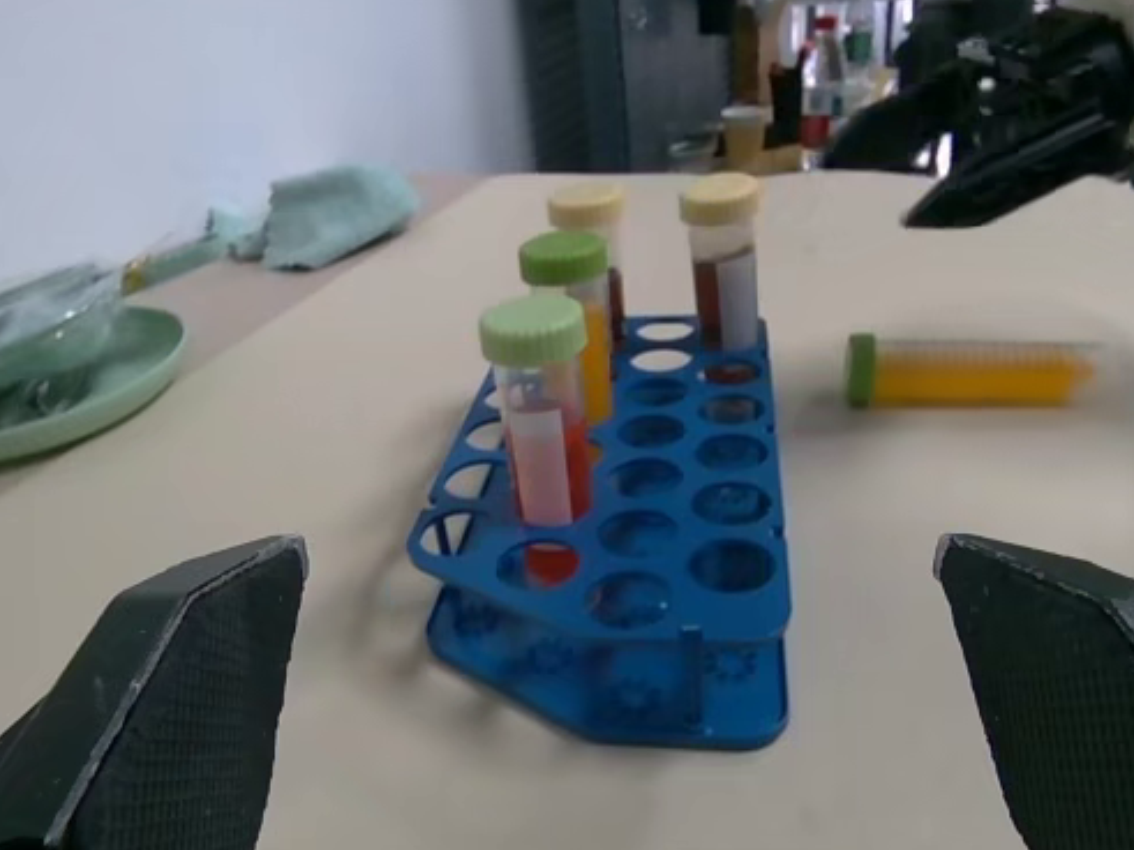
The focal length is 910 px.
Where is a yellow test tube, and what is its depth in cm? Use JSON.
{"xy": [890, 370], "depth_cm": 43.5}
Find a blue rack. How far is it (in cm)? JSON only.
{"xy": [664, 601], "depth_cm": 28.1}
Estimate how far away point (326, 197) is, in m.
0.75
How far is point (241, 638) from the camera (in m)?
0.09
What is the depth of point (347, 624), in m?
0.35
